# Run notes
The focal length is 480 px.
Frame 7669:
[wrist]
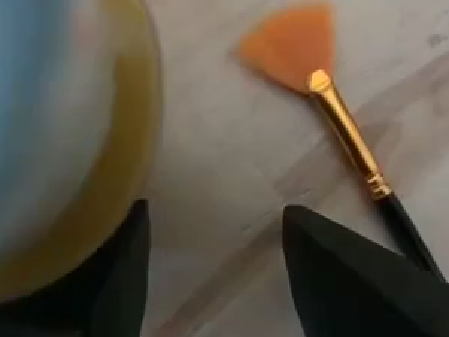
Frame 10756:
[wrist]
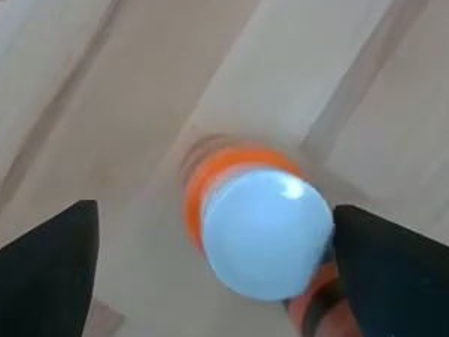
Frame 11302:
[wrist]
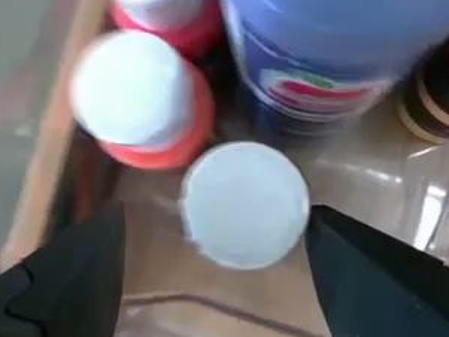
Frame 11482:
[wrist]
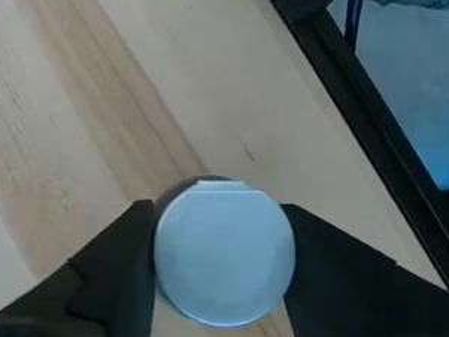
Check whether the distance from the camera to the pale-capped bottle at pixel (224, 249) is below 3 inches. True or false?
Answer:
false
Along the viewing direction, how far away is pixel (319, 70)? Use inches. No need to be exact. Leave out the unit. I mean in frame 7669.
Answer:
4
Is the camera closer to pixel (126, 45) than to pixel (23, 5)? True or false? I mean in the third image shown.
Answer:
true
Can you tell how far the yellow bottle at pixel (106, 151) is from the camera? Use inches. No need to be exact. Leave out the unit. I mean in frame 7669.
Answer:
4
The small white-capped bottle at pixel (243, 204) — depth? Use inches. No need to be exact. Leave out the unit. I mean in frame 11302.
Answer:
4
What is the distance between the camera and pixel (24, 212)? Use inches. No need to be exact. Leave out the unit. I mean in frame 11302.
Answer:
8
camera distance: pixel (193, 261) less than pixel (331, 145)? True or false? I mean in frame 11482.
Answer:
true
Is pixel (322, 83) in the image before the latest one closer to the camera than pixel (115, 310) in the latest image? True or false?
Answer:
false
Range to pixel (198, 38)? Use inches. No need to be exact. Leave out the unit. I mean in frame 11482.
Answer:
8
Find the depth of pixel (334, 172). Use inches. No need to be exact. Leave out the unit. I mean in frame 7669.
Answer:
4
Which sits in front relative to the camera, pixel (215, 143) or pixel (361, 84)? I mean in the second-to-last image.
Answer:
pixel (361, 84)
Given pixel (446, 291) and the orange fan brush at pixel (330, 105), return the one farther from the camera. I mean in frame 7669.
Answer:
orange fan brush at pixel (330, 105)
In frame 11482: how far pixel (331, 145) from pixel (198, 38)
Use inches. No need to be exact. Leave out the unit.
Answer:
3
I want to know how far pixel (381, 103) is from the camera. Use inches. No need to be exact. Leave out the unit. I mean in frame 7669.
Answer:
4
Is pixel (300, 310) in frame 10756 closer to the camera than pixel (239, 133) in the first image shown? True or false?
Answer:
false
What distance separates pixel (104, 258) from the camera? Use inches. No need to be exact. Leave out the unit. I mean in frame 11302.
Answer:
3
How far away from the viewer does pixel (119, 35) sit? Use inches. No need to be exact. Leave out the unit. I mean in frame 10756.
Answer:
7
